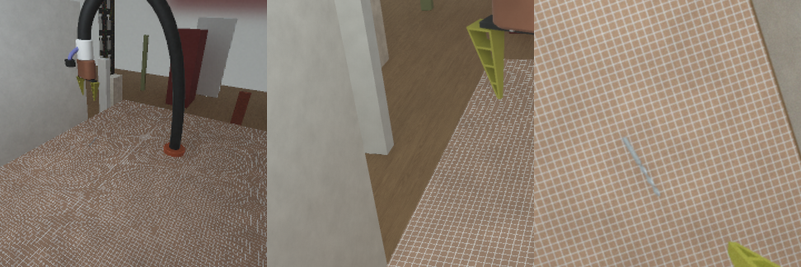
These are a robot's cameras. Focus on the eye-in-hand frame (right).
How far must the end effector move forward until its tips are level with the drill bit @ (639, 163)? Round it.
The gripper's remaining advance to be level with the drill bit @ (639, 163) is 20 centimeters.
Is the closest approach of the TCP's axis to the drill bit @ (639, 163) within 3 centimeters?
Yes.
